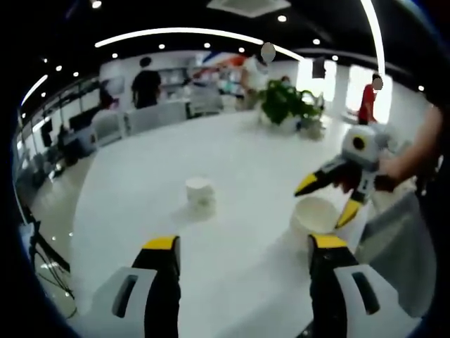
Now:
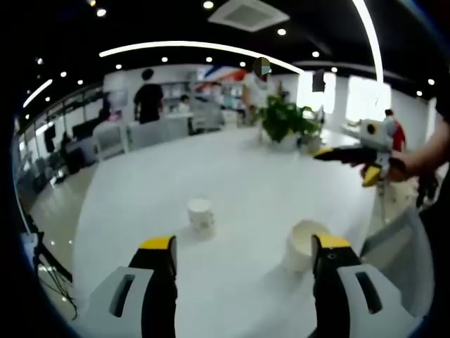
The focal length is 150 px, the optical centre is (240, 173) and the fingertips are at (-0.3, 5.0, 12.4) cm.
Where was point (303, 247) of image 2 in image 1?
[307, 224]
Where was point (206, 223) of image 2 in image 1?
[206, 201]
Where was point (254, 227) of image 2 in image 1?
[255, 206]
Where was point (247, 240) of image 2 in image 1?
[248, 219]
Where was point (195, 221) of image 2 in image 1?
[194, 199]
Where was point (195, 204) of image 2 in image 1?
[194, 182]
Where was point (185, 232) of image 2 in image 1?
[185, 212]
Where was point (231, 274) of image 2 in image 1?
[232, 254]
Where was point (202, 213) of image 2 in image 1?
[202, 191]
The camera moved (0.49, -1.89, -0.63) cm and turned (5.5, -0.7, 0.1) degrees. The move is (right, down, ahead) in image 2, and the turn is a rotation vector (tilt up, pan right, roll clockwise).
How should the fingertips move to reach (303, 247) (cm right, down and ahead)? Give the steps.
Same point in image 1: (307, 224)
Lens distortion: too large to triangulate
Depth ~ 18.4 cm
Right of the camera ~ 9.1 cm
Down from the camera ~ 10.7 cm
From the fingertips = (right, down, depth) - fingertips = (9.1, 10.7, 18.4) - (-0.3, 5.0, 12.4) = (9.4, 5.7, 6.0) cm
Would the fingertips close on that exact spot? no
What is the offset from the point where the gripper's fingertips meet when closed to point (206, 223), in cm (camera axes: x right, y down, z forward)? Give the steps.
Same point in image 1: (206, 201)
Lens distortion: small
Without the rotation = (206, 201) rotated by (-5.5, 0.7, -0.1) degrees = (207, 216)
Parallax in y = 216 - 223 = -7 px, too small to triangulate
Depth ~ 29.0 cm
Right of the camera ~ -7.1 cm
Down from the camera ~ 10.3 cm
From the fingertips = (right, down, depth) - fingertips = (-7.1, 10.3, 29.0) - (-0.3, 5.0, 12.4) = (-6.8, 5.3, 16.6) cm
Would the fingertips close on that exact spot? no
